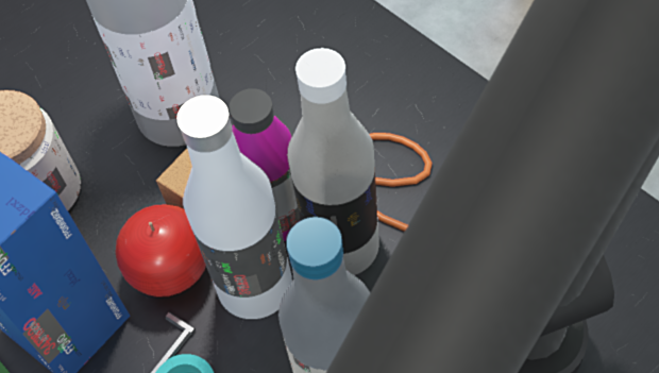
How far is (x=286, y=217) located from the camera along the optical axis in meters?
0.76

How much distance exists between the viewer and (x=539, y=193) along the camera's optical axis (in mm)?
253

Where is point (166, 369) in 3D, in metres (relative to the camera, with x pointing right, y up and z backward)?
(-0.121, -0.135, -0.723)

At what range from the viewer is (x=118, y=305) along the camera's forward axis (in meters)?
0.74

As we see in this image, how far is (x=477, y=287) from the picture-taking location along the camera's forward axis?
0.26m

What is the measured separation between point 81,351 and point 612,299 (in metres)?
0.39

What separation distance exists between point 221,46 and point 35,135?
225 millimetres

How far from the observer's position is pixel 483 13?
6.719 ft

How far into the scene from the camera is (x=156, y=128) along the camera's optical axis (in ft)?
2.72

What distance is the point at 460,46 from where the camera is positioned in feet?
6.58

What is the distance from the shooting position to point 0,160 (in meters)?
0.62

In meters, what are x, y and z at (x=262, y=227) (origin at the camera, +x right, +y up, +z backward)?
(-0.046, -0.028, -0.656)

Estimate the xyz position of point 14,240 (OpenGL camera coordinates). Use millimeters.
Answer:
(-192, -33, -598)

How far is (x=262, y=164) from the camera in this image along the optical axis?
0.70 meters

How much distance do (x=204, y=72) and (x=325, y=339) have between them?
12.06 inches
